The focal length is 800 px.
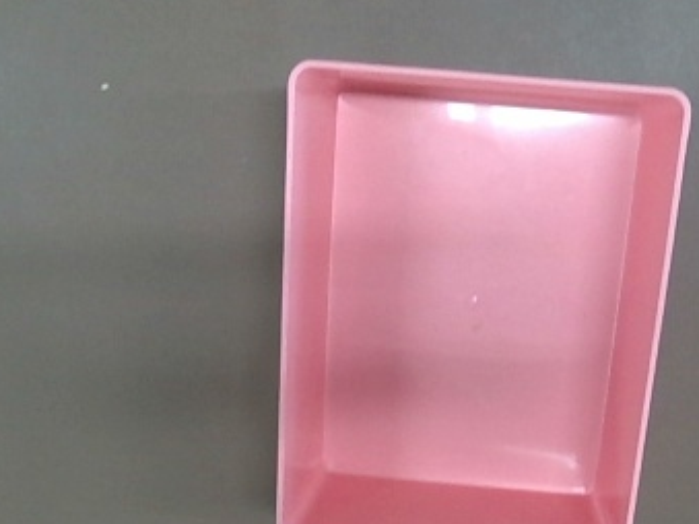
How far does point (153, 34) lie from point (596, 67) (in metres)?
0.32

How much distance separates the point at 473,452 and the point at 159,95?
357 mm

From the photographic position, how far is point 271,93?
598mm

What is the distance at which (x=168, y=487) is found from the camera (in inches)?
26.22

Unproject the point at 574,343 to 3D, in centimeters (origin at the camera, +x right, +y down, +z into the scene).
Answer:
(17.0, 6.1, 58.7)

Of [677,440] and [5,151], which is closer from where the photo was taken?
[677,440]

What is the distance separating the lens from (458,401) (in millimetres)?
612

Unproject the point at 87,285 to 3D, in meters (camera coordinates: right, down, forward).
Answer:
(-0.200, 0.020, 0.649)

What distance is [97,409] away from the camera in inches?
26.17

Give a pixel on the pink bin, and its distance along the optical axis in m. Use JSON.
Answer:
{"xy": [473, 324], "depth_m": 0.599}

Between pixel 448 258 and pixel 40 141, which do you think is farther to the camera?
pixel 40 141

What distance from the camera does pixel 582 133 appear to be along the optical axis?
1.842 feet

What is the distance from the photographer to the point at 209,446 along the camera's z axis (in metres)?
0.65

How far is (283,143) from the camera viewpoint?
23.72 inches

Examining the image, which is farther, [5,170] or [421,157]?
[5,170]

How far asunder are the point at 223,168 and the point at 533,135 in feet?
0.75

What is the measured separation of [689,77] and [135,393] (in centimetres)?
48.4

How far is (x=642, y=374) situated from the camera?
1.652ft
